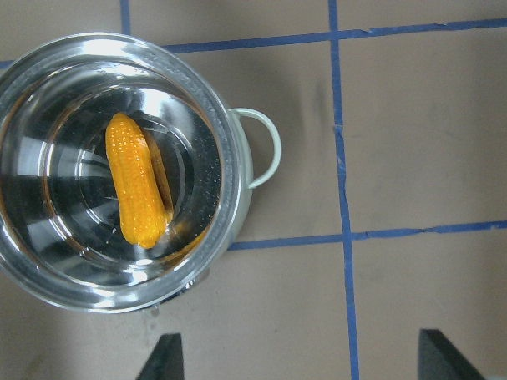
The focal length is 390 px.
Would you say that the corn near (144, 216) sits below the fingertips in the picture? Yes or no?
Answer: no
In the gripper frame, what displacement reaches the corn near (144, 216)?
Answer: left by 13.5 cm, up by 2.2 cm and forward by 22.1 cm
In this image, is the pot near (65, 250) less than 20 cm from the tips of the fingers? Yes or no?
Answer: no
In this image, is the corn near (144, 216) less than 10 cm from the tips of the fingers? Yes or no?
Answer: no
